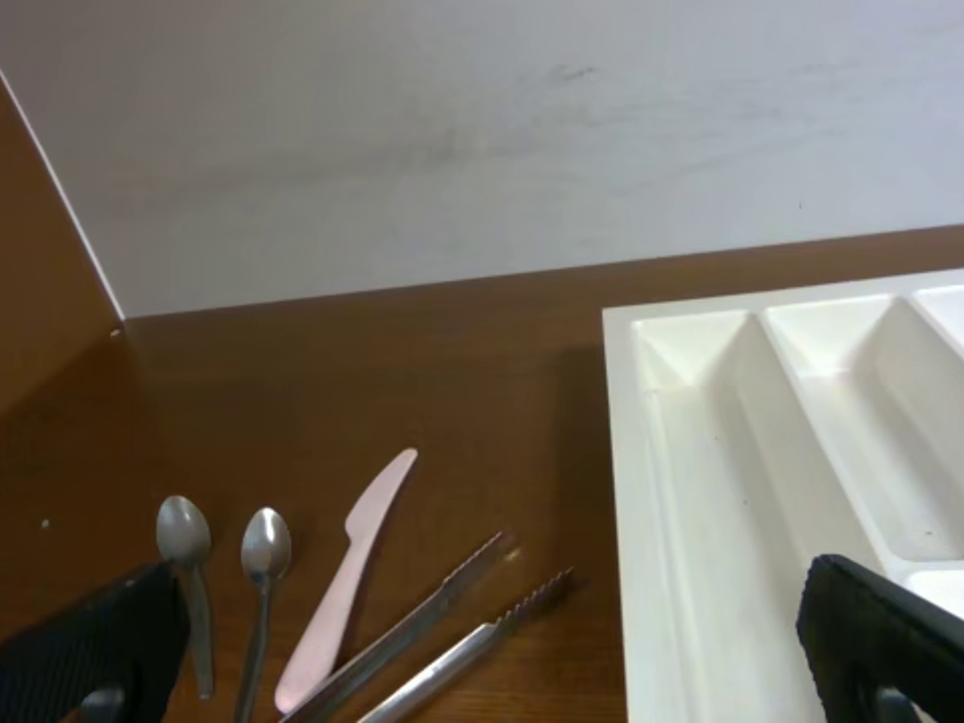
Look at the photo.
Question: If the wrist camera rolled 180 degrees about its lens axis, on which side of the shiny handle @ x=203, y=629 would the metal utensil @ x=489, y=633 appear, left or right?
Answer: left

Question: If a crop mistakenly cut the spoon @ x=181, y=523 out of the photo, which half was removed, right or left?
Answer: left

